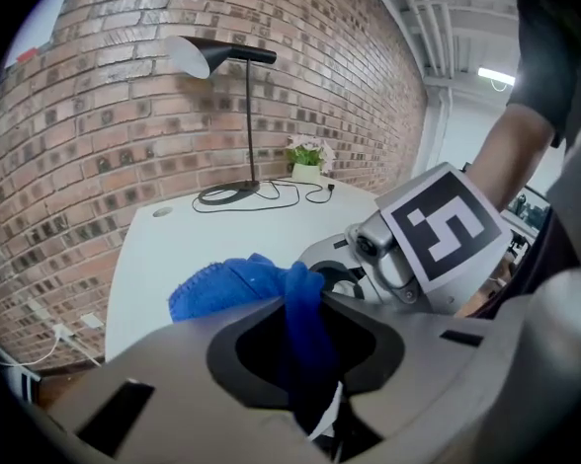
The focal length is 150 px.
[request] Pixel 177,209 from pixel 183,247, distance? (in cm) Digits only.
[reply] 18.3
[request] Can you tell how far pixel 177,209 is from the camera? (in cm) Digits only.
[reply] 35.9
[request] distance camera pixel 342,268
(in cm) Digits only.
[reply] 12.9
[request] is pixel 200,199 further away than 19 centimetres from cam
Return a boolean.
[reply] True
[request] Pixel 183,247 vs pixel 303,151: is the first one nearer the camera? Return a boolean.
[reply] True
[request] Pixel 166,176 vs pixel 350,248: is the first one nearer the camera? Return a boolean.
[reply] False
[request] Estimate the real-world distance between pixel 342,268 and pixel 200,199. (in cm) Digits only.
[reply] 42.9
